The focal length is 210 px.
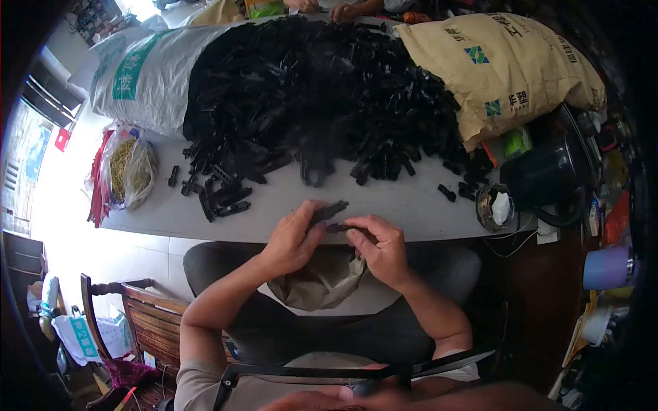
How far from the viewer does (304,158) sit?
40.3cm

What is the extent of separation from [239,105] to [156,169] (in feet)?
0.896

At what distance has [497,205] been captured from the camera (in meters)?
0.371

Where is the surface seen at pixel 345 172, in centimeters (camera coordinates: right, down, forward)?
(4.0, -6.9, 40.8)

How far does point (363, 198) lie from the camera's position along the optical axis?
1.325 ft

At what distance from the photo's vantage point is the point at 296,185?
1.328ft

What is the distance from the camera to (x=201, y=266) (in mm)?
395

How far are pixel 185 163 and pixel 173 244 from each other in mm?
757

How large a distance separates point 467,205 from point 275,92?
0.488 m

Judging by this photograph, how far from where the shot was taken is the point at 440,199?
411 millimetres

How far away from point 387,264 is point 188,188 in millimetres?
425

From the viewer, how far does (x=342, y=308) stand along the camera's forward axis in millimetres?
494

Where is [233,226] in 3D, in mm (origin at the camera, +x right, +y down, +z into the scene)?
(-181, 38, 392)

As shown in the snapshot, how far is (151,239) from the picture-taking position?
858 mm

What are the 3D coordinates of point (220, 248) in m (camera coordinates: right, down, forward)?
(-0.256, 0.101, 0.464)

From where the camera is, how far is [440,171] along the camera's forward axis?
42.0 centimetres

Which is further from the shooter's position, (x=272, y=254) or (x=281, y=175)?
(x=281, y=175)

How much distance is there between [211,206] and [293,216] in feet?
0.633

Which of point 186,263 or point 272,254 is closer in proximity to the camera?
point 272,254

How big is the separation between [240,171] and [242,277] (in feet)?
0.676
